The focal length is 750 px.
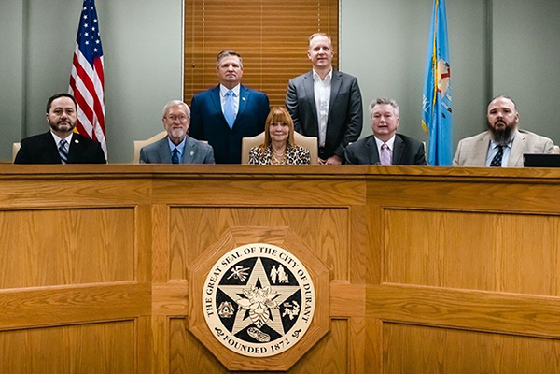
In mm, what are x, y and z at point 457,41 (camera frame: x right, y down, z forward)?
(1481, -1209, 6281)

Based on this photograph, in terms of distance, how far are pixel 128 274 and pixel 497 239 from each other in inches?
58.7

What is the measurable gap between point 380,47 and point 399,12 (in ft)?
1.08

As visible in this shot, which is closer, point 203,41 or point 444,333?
point 444,333

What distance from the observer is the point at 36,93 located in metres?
6.24

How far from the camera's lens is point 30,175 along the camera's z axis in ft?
9.77

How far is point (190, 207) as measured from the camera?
10.3ft

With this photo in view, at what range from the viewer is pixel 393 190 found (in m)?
3.09

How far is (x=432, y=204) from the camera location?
303 cm

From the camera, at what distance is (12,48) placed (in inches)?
239

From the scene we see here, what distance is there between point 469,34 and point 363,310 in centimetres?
385

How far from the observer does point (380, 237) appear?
3102 millimetres

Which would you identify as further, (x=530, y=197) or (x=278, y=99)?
(x=278, y=99)

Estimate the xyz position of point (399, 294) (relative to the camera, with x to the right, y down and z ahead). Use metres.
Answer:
(0.49, 0.44, 3.07)

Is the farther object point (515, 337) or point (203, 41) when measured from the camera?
point (203, 41)

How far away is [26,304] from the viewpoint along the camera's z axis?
9.75 feet

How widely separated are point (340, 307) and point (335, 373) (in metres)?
0.27

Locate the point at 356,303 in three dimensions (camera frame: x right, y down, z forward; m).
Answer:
(0.31, 0.48, 3.10)

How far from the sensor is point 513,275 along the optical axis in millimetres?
2920

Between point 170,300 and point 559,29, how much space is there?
4.39m

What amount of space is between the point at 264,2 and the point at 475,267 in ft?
12.9
